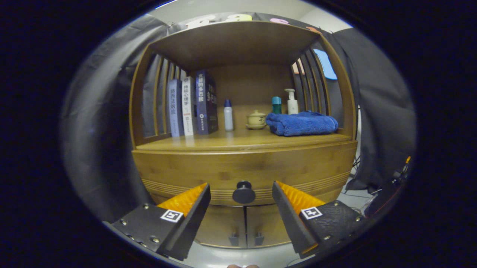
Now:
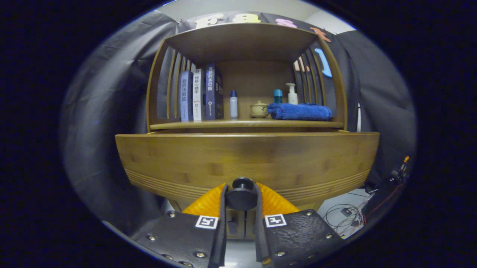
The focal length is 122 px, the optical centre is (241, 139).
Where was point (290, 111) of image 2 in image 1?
[293, 127]
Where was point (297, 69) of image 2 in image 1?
[296, 72]
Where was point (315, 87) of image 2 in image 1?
[318, 92]
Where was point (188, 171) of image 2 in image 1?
hidden
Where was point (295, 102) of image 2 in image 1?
[295, 111]
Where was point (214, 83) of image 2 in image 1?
[205, 93]
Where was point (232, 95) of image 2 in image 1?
[226, 105]
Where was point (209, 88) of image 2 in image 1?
[200, 99]
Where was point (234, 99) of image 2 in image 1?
[228, 109]
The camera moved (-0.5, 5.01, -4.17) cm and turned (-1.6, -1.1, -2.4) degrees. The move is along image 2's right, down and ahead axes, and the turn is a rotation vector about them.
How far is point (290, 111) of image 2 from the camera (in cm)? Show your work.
Match in image 1: (293, 127)
Lens distortion: too large to triangulate
Depth ≈ 29.8 cm
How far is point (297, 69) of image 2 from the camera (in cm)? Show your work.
Match in image 1: (296, 72)
Lens distortion: too large to triangulate
Depth ≈ 49.4 cm
